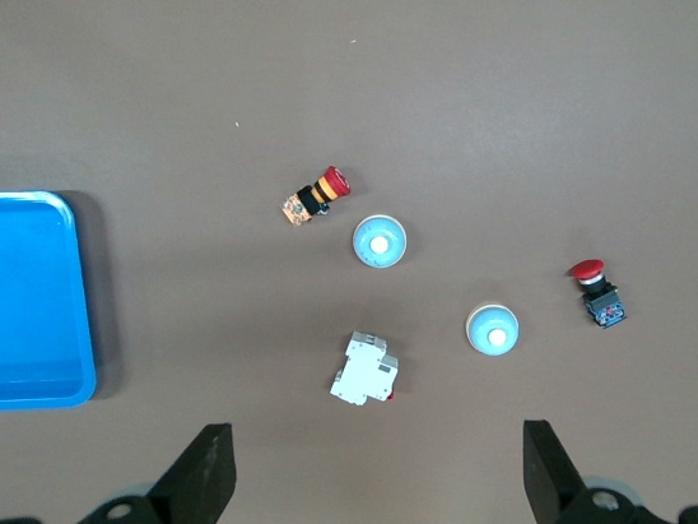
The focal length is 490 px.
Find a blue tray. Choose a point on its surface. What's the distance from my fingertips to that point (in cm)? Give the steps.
Where the fingertips would meet: at (378, 431), depth ~ 16.4 cm
Blue tray: at (46, 355), depth ~ 61.7 cm
Forward = object depth - fingertip depth = 61.7 - 16.4 = 45.3 cm
Right of the fingertips ~ -44.9 cm
Down from the fingertips ~ 7.1 cm
Straight-line distance = sqrt(forward**2 + right**2 + down**2) = sqrt(45.3**2 + (-44.9)**2 + 7.1**2) = 64.2 cm
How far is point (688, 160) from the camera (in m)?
0.586
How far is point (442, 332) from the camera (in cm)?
61.8
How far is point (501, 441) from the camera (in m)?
0.640
